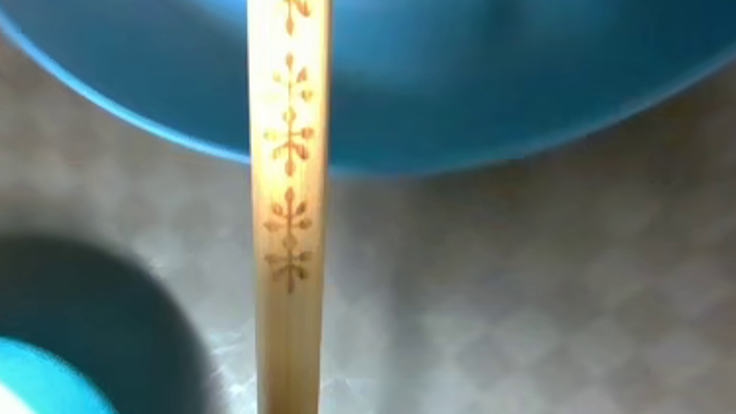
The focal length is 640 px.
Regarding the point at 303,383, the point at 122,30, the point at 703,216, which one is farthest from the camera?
the point at 703,216

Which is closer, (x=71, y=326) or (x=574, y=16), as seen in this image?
(x=574, y=16)

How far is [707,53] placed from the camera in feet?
0.374

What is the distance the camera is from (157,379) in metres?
0.170

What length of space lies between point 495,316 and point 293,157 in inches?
4.36

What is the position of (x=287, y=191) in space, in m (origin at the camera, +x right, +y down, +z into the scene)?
(-0.009, -0.002, 0.067)

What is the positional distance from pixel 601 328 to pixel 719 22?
7.5 centimetres

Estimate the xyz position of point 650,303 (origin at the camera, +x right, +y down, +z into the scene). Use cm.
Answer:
(6.7, 2.3, 16.3)

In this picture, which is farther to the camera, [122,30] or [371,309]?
[371,309]

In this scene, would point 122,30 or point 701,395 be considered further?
point 701,395

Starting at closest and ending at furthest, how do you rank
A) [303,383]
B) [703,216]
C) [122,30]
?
[303,383] < [122,30] < [703,216]

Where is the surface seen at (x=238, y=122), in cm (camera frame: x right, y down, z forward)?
(-2.6, -1.7, 12.8)

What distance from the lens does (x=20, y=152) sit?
6.68 inches

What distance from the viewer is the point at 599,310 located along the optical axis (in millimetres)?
163

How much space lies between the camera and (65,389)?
152 millimetres

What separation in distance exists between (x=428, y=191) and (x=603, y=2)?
0.179 feet

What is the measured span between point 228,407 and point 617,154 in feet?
0.386

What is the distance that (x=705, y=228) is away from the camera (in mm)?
161

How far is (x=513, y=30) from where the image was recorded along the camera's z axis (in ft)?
0.498

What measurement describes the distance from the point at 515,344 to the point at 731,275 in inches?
1.99

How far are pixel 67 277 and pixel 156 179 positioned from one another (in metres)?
0.039

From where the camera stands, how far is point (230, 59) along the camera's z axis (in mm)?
155

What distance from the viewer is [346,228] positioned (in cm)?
16.6
